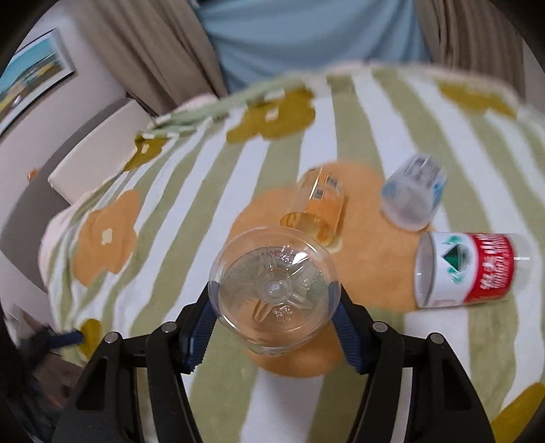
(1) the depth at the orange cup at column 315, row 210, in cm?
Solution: It's 19.4 cm away.
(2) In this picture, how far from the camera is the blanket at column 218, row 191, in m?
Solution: About 0.367 m.
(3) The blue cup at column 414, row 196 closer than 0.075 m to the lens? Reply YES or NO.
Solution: NO
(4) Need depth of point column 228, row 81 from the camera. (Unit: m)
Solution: Its depth is about 0.875 m.
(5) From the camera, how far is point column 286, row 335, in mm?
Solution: 100 mm from the camera.
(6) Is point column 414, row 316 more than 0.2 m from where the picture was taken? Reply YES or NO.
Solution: NO
